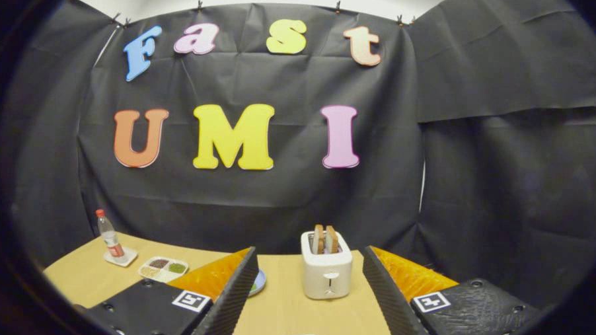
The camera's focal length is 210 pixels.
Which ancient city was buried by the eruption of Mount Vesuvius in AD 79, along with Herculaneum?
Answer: Pompeii
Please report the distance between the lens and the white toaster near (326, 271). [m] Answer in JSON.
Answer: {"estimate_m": 0.446}
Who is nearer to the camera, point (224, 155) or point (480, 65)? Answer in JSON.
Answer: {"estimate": "point (480, 65)"}
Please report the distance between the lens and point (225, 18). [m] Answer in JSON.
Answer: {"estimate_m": 0.817}
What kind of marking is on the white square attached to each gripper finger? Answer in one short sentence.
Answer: Each white square carries a black, blocky marker pattern, like a fiducial tag.
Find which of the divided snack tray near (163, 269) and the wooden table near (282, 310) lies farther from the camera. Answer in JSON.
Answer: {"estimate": "divided snack tray"}
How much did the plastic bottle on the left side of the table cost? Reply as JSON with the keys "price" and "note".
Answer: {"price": null, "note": "The photo doesn't show what the bottle cost, so I can't tell."}
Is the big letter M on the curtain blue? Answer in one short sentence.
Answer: No, the letter M is yellow.
